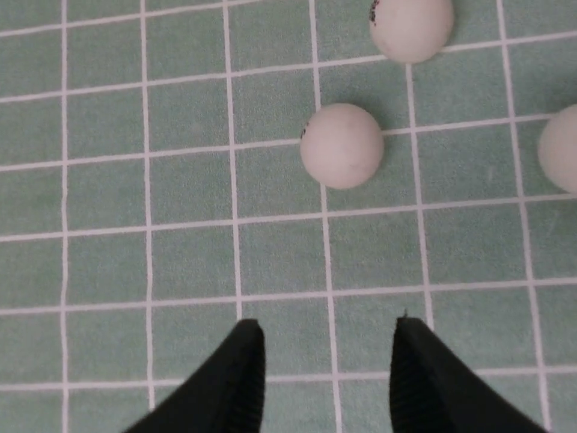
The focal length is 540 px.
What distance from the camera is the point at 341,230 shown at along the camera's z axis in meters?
0.273

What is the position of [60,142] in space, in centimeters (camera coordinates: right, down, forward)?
(-12.6, -4.1, 31.0)

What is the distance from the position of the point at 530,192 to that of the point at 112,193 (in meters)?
0.216

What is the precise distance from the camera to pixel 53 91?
0.315 metres

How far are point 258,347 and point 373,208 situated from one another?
17.8 centimetres

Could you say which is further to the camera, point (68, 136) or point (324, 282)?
point (68, 136)

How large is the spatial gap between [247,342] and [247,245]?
0.590ft

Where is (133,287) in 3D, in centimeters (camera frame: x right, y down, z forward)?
(-8.1, 3.7, 29.1)

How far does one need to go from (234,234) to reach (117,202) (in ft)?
0.222

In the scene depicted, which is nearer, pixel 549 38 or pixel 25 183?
pixel 549 38

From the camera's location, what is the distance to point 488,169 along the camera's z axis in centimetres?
26.2

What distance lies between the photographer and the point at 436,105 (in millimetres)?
272

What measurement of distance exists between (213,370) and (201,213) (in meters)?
0.201

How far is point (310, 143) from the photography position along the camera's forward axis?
24.9 cm

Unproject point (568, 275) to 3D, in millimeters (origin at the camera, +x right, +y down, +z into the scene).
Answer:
(131, 27, 249)

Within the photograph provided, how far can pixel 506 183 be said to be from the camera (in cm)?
26.0

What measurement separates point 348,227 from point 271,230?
0.130ft

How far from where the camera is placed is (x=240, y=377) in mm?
90

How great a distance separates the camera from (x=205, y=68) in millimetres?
299

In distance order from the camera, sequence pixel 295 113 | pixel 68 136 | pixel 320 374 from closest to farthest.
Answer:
1. pixel 320 374
2. pixel 295 113
3. pixel 68 136

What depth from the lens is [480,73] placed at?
0.885 ft

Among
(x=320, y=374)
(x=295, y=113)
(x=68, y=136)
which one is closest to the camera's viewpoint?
(x=320, y=374)

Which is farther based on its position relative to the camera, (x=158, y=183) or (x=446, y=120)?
(x=158, y=183)
